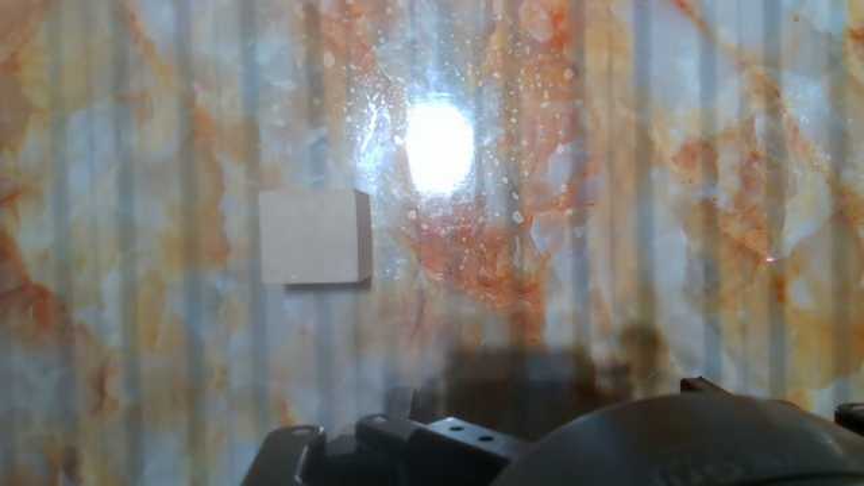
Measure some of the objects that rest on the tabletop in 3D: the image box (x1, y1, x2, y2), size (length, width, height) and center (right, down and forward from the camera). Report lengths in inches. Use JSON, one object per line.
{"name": "white square block", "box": [259, 189, 373, 285], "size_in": [2.5, 2.2, 2.4], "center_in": [-2.8, -0.2, 15.7]}

